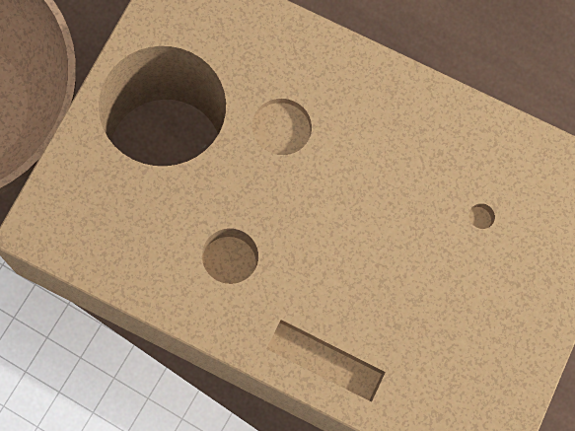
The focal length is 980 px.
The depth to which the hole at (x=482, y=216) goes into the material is 0.004 meters.
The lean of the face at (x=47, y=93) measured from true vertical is 41 deg.
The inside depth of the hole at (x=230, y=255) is 0.011 meters.
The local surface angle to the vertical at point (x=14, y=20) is 37 deg.
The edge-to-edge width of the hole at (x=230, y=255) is 0.017 meters.
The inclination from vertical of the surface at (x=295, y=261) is 90 deg.
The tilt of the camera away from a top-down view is 15 deg.
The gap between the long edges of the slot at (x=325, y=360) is 0.010 meters.
